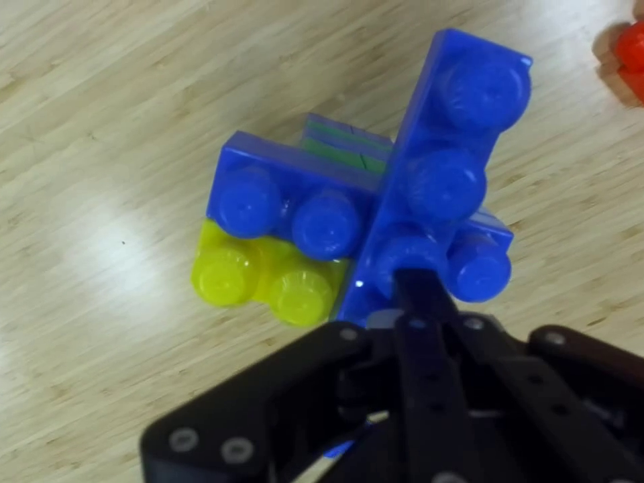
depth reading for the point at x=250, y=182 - 6.7 inches
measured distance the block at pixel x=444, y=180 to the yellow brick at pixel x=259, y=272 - 3.1 inches
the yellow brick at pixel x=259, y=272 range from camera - 7.6 inches
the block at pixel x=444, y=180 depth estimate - 6.2 inches
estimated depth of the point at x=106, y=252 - 15.5 inches
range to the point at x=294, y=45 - 13.1 inches
